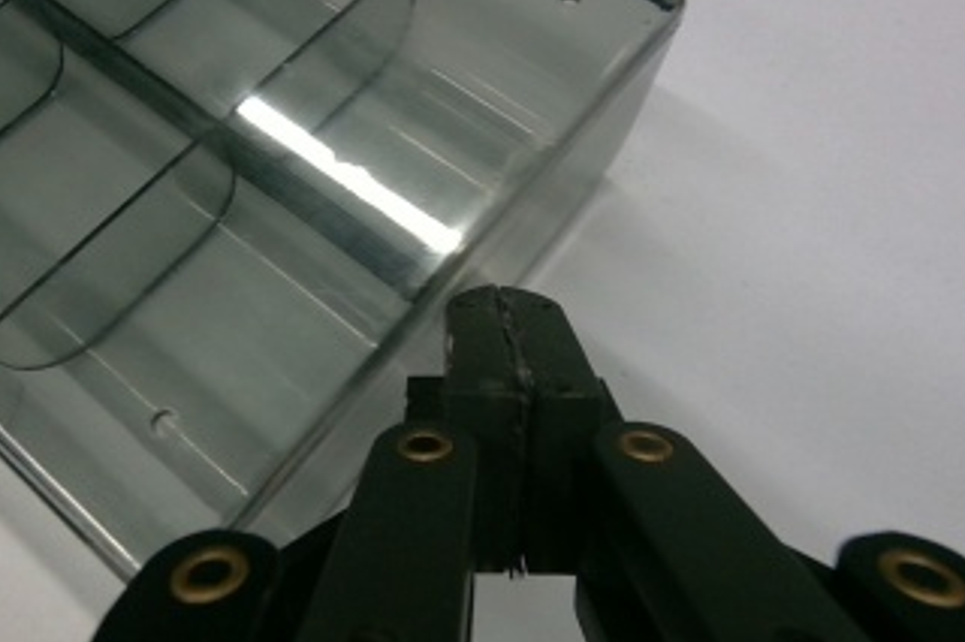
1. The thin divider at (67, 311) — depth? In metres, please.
0.146 m or so.
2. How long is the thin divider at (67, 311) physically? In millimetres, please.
Around 66 mm long.
